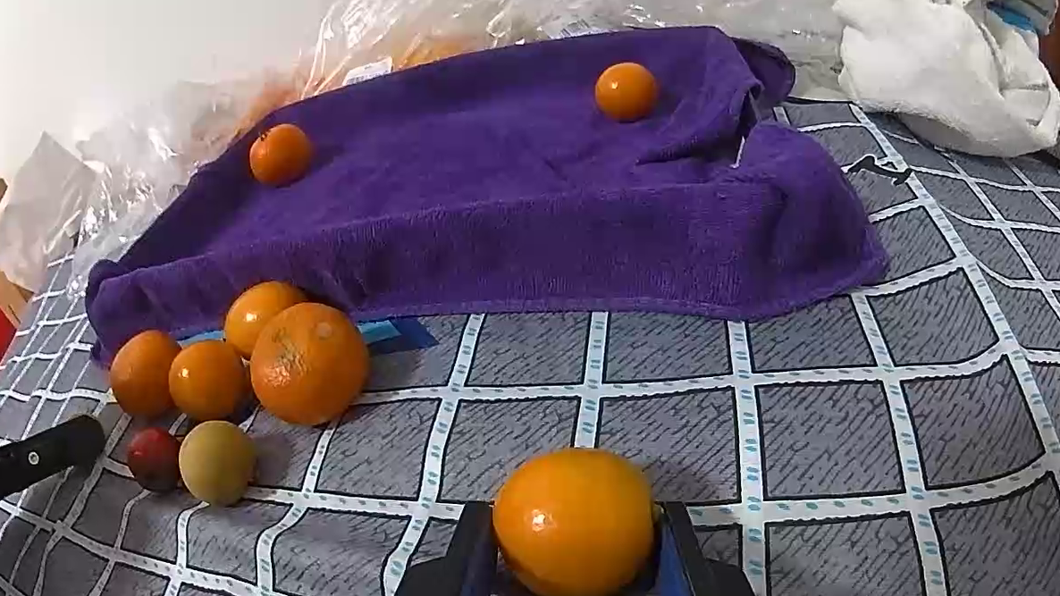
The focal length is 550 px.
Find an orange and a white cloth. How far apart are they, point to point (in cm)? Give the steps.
Orange: at (575, 513), depth: about 10.1 cm
White cloth: at (932, 46), depth: about 18.2 cm
Difference in the image plane: about 24.6 cm
Depth difference = 18.2 - 10.1 = 8.1 cm
Straight-line distance = sqrt(difference in the image plane^2 + depth difference^2) = sqrt(24.6^2 + 8.1^2) = 25.9 cm
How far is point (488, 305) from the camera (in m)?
0.185
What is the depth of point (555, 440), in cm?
14.7
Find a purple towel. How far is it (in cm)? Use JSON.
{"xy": [466, 182], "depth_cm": 24.8}
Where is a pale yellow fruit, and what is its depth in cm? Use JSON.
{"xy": [217, 453], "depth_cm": 14.4}
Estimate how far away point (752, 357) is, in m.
0.152
